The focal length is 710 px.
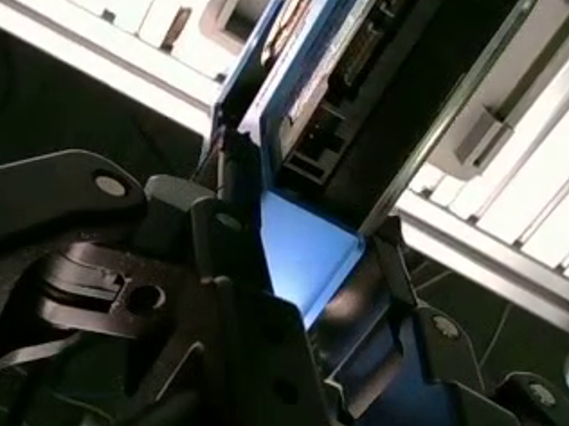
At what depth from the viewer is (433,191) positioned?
0.497 meters

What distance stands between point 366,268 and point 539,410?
4.0 cm

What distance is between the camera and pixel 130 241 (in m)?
0.106

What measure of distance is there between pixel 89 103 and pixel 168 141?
0.526ft

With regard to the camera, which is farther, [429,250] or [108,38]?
[429,250]

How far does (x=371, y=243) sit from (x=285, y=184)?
0.021 meters

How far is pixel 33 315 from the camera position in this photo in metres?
0.100

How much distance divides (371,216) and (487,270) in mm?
408

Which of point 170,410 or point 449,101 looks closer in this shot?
point 170,410

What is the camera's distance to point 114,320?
0.106m

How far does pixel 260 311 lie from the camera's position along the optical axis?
92 millimetres

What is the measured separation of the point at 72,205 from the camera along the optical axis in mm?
98

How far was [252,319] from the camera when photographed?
90mm

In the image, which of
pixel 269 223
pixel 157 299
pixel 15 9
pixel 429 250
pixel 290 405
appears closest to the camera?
pixel 290 405

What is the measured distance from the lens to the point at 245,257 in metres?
0.107

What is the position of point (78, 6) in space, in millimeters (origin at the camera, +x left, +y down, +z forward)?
(127, -127, 439)

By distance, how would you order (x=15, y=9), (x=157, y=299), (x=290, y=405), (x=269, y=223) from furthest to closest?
(x=15, y=9) → (x=269, y=223) → (x=157, y=299) → (x=290, y=405)

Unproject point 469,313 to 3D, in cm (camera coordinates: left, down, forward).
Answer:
(-40.3, 22.3, 157.0)

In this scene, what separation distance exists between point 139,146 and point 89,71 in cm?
91.2

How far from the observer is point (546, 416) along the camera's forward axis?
0.374 ft

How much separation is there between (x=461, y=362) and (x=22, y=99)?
1321 millimetres

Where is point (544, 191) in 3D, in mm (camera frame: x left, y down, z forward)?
(-178, -14, 497)
